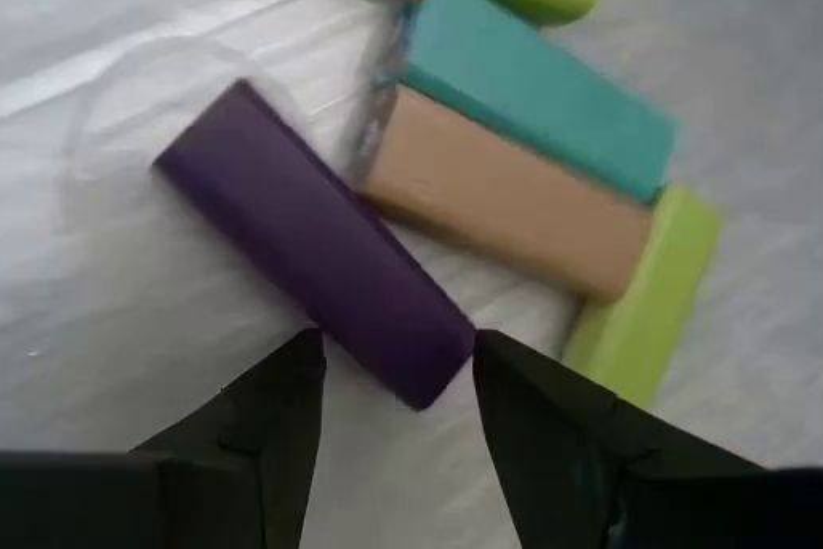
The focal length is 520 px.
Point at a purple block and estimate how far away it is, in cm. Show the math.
Position in the image: (240, 164)
Edge pixels: (198, 120), (453, 375)
Size in the image = √((453 − 198)² + (375 − 120)²) = 361 px
Actual size ≈ 7.3 cm
Distance = focal length × actual size / size in the image = 520 × 7.3 / 361 = 10.5 cm
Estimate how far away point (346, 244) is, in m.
0.103
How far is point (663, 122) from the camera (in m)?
0.131
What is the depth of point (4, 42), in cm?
9.4
